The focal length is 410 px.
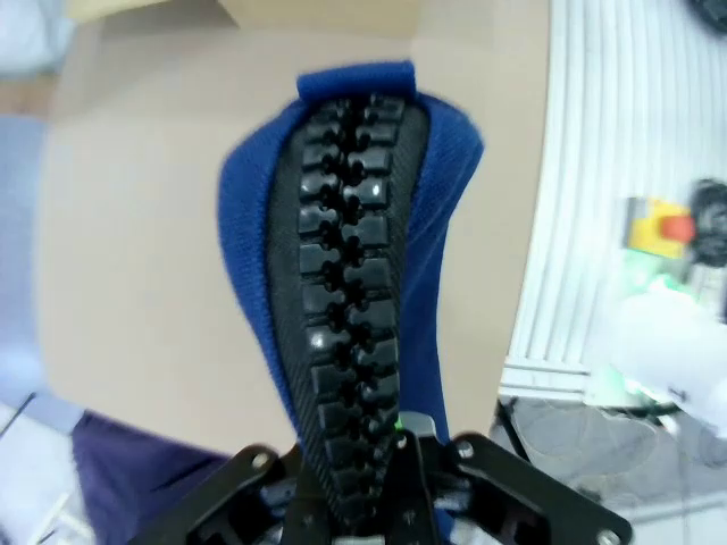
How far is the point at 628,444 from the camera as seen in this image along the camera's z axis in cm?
131.0

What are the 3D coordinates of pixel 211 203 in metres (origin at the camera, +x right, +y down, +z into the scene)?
(-0.159, -0.079, 0.406)

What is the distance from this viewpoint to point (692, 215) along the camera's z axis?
0.497 metres

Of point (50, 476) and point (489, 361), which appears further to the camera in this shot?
point (50, 476)

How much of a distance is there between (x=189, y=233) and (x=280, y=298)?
0.376m

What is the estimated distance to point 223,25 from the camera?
37.6 centimetres

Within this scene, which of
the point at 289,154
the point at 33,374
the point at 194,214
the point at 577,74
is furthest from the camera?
the point at 33,374

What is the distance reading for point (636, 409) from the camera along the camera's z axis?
53.2 cm

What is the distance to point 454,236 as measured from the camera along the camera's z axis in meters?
0.398

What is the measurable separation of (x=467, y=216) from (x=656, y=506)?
6.366 feet

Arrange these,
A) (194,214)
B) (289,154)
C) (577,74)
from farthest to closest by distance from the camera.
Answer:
1. (577,74)
2. (194,214)
3. (289,154)

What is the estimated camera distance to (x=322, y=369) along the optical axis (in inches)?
3.12

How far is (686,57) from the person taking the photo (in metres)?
0.458

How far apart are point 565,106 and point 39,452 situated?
2.524 m

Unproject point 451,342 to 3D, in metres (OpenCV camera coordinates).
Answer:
(0.090, 0.065, 0.412)

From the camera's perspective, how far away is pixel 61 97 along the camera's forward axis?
1.293 feet

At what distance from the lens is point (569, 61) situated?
18.98 inches

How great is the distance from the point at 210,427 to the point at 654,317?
0.577 m

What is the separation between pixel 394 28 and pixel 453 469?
1.266 ft

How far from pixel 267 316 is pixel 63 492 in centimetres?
245.7

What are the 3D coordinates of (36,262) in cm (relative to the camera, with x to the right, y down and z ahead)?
(-43.9, -2.1, 42.7)

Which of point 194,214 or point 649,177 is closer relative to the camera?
point 194,214

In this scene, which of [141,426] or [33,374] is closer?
[141,426]
